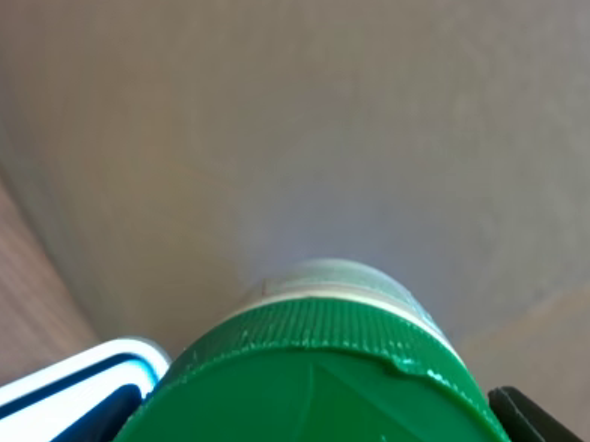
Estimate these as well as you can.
What's nearer the camera in this picture, the surface at (218,209) or the surface at (315,399)? Answer in a sentence.

The surface at (315,399) is closest.

Between the surface at (410,27) and the surface at (428,161), how far is it (centimetres)? Tell me briefly.

Straight line: 6.2cm.

What distance separates the surface at (410,27) from the camera (centimetres)? Answer in a sentence.

That's 22.3cm.

